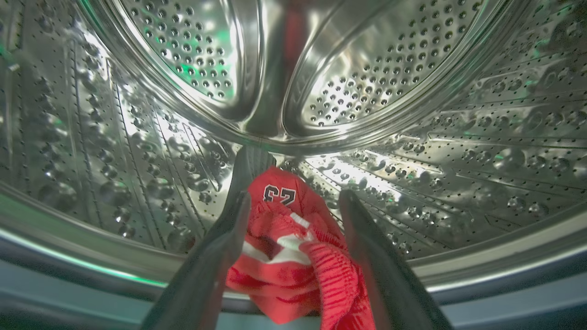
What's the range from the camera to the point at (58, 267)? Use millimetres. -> 113 millimetres
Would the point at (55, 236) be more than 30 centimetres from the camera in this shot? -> No
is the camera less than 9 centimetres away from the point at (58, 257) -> No
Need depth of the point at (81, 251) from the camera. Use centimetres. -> 12.3 centimetres
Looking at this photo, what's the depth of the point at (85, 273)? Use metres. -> 0.119 metres
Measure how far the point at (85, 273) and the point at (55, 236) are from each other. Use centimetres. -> 2.7 centimetres
